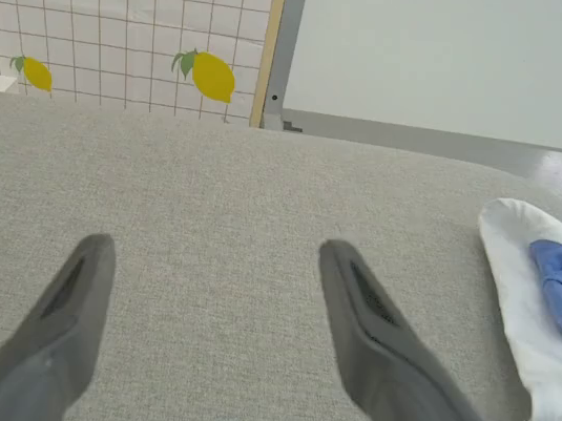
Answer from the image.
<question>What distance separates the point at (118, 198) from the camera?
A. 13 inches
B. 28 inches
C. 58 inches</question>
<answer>A</answer>
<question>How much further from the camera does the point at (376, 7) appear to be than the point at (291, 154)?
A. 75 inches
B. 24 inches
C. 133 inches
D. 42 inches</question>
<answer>B</answer>
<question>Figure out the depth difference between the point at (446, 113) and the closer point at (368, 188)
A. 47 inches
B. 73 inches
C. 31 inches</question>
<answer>C</answer>
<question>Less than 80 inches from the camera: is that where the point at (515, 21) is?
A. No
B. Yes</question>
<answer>B</answer>
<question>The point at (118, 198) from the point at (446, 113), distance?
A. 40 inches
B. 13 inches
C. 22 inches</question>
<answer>A</answer>
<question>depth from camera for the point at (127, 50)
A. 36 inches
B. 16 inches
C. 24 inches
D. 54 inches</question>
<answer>A</answer>
